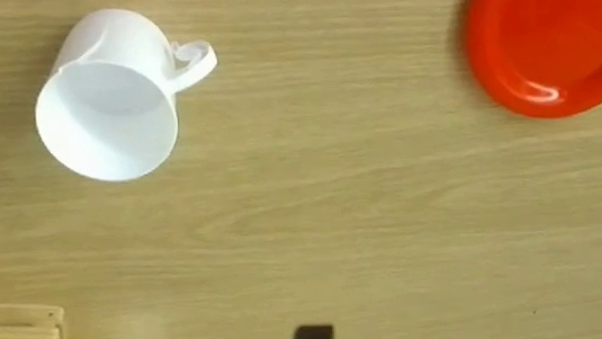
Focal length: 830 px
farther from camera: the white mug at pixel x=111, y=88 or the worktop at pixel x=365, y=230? The worktop is the farther one.
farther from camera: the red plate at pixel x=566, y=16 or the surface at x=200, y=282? The surface at x=200, y=282 is the farther one.
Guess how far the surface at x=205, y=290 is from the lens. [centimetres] 63.1 cm, roughly.
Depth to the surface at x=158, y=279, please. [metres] 0.623 m.
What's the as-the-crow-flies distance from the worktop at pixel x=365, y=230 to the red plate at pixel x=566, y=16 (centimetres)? It's about 20.8 cm.
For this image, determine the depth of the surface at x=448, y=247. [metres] I'd estimate 0.629 m.
